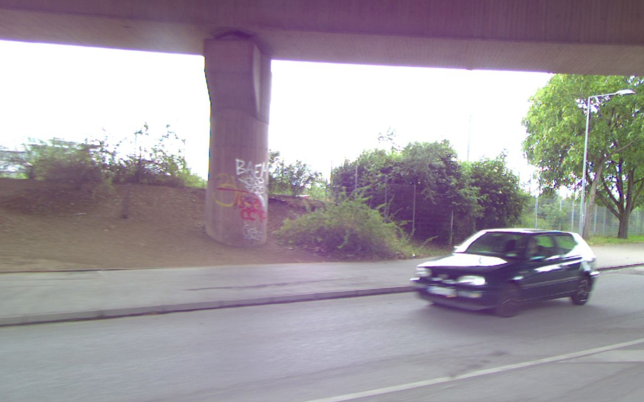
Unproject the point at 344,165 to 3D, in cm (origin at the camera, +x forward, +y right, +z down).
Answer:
(2326, 97, -149)

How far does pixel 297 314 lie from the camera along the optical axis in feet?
26.7

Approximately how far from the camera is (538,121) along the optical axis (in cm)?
3321

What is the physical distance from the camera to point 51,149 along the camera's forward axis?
787 inches

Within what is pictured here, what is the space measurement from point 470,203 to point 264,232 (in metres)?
9.69

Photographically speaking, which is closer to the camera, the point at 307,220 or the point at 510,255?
the point at 510,255

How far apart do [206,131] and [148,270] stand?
21.4ft

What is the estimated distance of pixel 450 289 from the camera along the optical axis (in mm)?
9564

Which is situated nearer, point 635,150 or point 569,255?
point 569,255

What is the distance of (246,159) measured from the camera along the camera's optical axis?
53.8 feet

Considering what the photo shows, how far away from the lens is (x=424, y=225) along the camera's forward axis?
73.6 feet

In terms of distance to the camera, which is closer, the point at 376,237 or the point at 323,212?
the point at 376,237

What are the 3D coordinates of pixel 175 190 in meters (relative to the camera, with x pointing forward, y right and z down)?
(20.07, -5.64, -0.40)

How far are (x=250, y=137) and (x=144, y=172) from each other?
260 inches

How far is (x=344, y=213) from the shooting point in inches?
725

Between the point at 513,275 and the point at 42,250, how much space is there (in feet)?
35.7

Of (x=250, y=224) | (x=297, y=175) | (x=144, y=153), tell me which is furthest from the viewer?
(x=297, y=175)

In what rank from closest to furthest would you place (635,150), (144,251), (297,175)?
(144,251) → (297,175) → (635,150)

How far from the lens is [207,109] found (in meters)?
16.8

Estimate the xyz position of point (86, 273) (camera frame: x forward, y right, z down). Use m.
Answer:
(10.86, -4.93, 1.47)

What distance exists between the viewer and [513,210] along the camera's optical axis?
82.8ft

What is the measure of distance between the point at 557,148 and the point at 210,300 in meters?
32.6

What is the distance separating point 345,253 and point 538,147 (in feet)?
82.0
